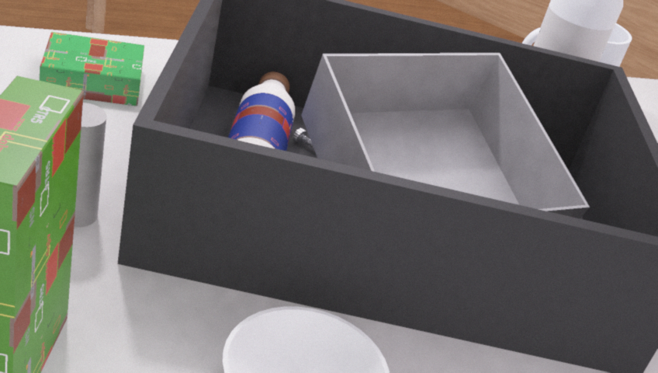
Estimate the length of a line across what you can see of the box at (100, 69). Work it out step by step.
Real size ≈ 8.9 cm
Edges: (41, 61), (141, 75)
Size in pixels = √((141 - 41)² + (75 - 61)²) = 101 px
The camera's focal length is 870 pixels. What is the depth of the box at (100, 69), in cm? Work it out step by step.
Depth = focal length · real size / size in pixels = 870 · 8.9 / 101 = 76.7 cm
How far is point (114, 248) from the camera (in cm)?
65.1
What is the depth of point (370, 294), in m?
0.636
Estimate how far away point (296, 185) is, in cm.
58.8
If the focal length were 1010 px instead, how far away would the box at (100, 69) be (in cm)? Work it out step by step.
Depth = focal length · real size / size in pixels = 1010 · 8.9 / 101 = 89.0 cm
